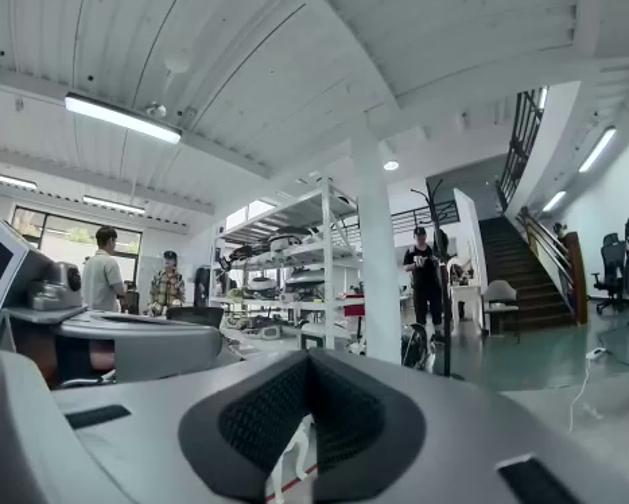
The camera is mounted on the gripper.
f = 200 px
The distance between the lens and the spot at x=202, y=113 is 60.6 in.
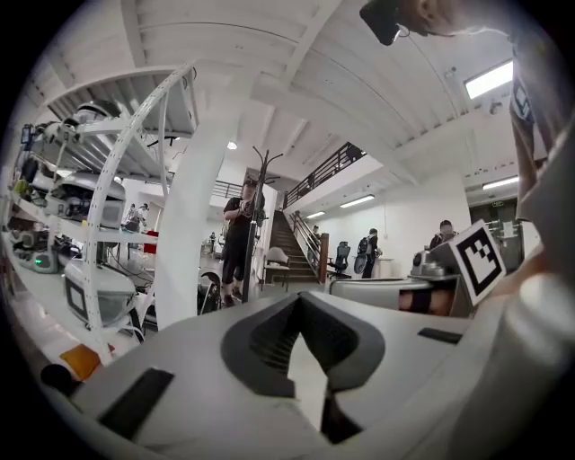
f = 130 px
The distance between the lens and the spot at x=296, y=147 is 201.3 in.
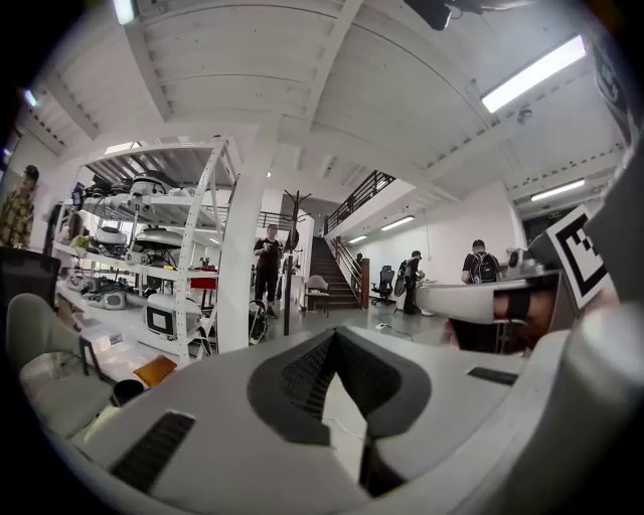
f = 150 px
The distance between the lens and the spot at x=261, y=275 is 86.8 in.
